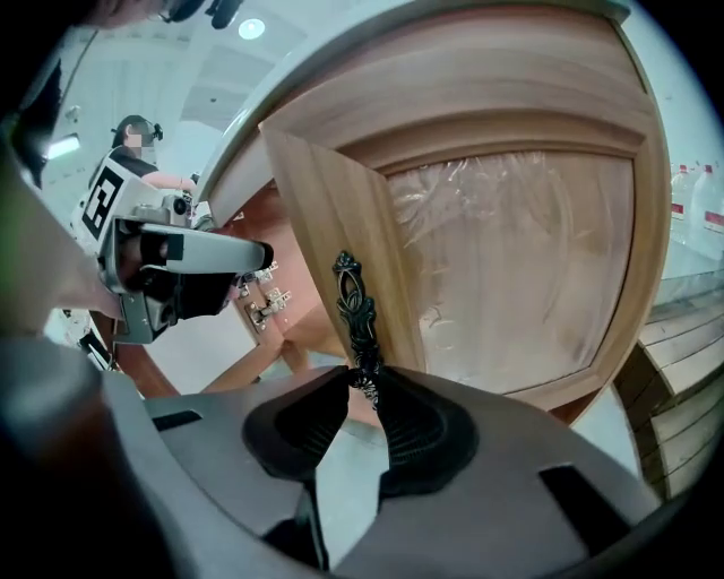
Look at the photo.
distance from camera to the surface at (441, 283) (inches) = 5.1
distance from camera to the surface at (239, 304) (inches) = 11.0
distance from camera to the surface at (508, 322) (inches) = 4.6
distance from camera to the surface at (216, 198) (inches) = 8.3
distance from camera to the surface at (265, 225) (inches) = 13.3
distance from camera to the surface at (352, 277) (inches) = 4.0
